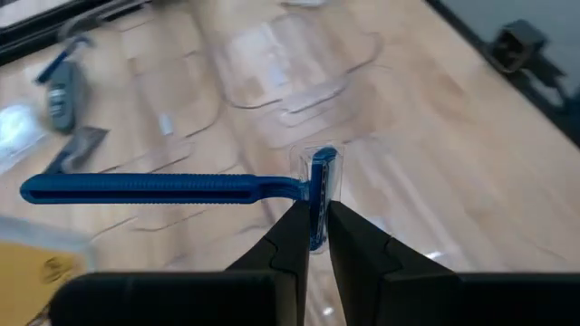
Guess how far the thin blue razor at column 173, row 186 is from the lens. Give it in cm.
It's roughly 10.8cm from the lens.
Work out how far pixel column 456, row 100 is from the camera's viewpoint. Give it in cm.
Looks like 37.7cm.
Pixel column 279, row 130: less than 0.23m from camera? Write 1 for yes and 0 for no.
0
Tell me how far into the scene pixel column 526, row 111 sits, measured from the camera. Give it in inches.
About 14.1in from the camera.
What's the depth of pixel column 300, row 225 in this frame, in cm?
Pixel column 300, row 225 sits about 8.3cm away.
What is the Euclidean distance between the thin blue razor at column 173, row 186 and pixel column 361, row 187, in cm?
Approximately 26.7cm.
